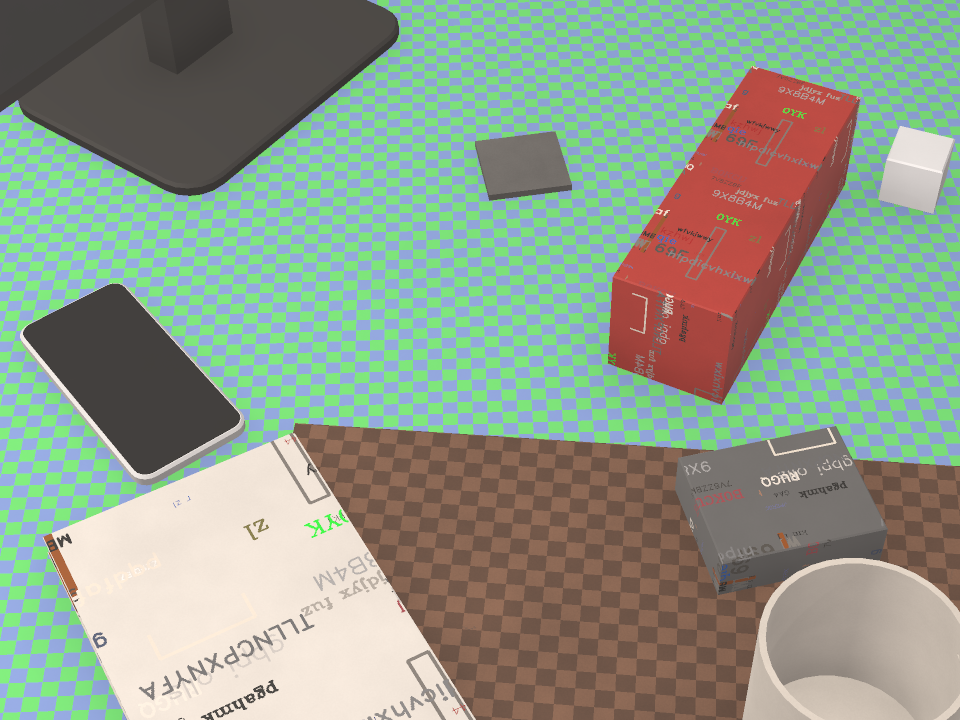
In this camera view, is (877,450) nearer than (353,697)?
No

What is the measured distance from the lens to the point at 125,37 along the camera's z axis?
1.167 meters

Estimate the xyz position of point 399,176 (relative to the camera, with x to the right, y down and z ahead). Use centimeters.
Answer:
(-5.0, -11.5, 108.2)

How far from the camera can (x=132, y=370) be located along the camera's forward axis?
3.162 feet

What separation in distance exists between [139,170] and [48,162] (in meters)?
0.065

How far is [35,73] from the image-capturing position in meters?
1.015

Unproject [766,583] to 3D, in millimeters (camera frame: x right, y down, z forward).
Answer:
(143, 112, 865)

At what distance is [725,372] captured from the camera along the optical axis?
0.930 metres

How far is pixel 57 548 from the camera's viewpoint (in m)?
0.872

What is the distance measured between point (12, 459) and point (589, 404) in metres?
0.314

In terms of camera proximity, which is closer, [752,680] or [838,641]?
[752,680]

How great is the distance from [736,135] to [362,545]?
0.329 metres

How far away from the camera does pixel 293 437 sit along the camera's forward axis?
0.919 metres

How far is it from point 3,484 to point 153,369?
10.3 centimetres

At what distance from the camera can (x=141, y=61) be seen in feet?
3.771

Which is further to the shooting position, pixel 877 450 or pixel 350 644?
pixel 877 450

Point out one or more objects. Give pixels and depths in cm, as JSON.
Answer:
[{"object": "tile", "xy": [523, 165], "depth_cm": 108.0}, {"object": "box", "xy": [777, 508], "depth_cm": 86.5}]

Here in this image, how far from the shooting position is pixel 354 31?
1168 millimetres
